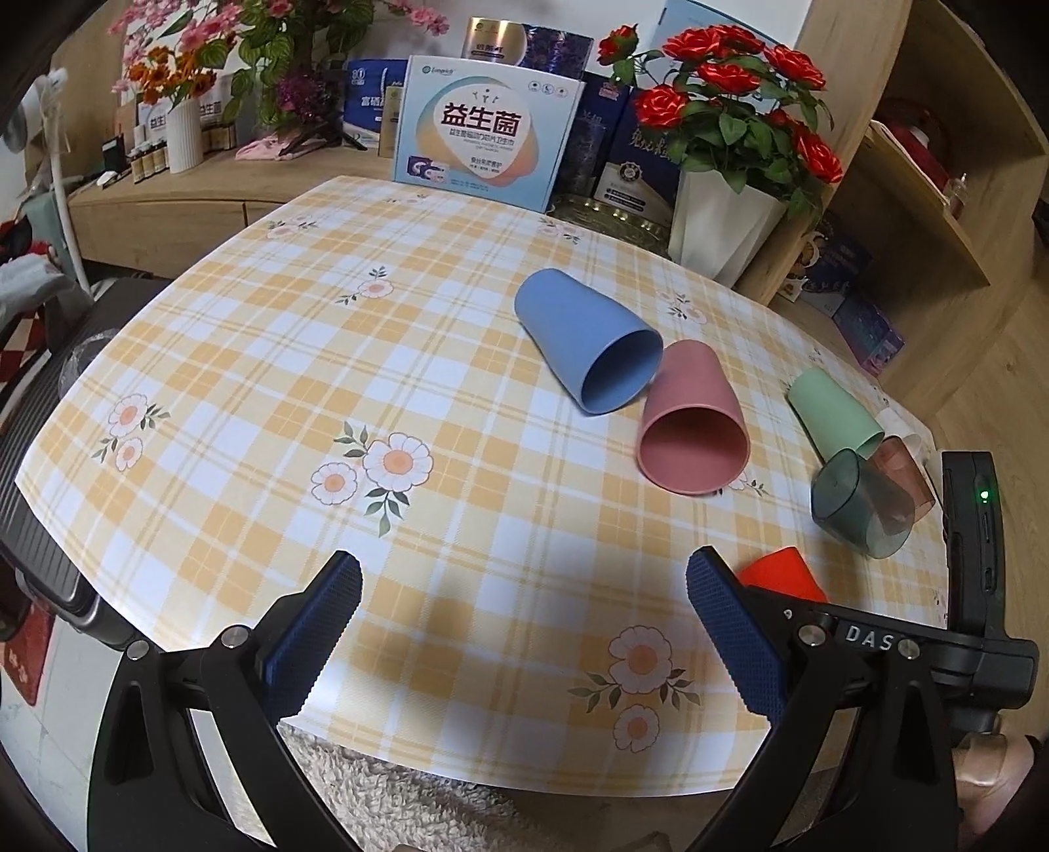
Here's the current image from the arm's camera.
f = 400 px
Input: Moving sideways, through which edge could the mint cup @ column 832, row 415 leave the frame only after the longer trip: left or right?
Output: left
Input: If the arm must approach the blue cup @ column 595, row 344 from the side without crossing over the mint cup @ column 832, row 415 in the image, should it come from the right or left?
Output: left
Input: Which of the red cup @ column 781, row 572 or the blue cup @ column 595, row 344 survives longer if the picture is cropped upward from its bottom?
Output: the blue cup
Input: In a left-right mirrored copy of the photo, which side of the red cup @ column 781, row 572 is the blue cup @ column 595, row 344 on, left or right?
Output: right
